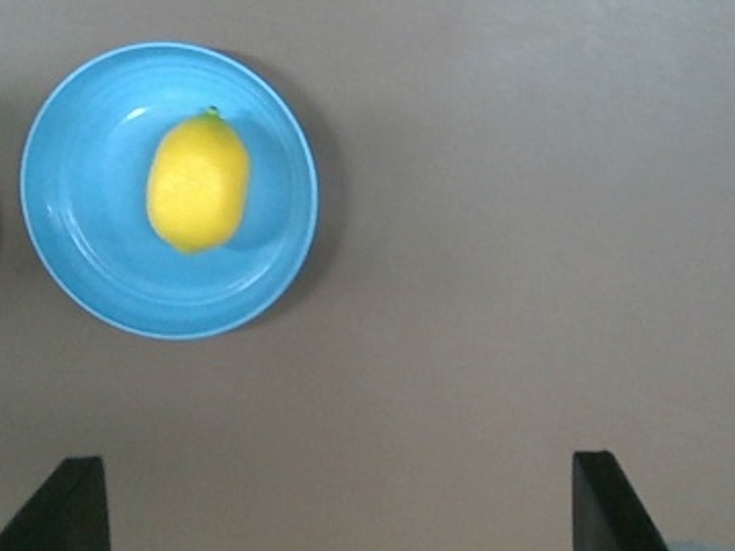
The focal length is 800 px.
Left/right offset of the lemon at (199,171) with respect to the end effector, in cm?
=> Left by 10 centimetres.
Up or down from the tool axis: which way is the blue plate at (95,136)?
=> Up.
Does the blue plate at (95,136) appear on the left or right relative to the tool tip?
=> Left.
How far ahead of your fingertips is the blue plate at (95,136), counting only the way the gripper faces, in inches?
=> 15 inches.
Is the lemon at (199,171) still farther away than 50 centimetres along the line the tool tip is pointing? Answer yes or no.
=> No.
